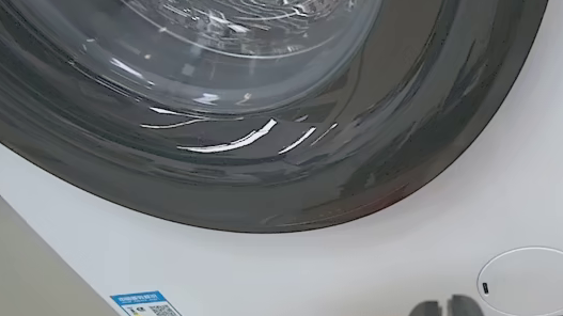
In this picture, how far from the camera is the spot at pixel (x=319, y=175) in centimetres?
It's about 42.3 cm away.
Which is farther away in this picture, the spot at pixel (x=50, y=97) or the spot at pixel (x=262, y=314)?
I'd go with the spot at pixel (x=262, y=314).
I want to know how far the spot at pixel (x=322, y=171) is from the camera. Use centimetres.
42.0 cm.
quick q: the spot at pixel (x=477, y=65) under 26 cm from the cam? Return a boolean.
false
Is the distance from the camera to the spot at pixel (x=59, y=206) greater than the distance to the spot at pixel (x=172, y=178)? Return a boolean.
true
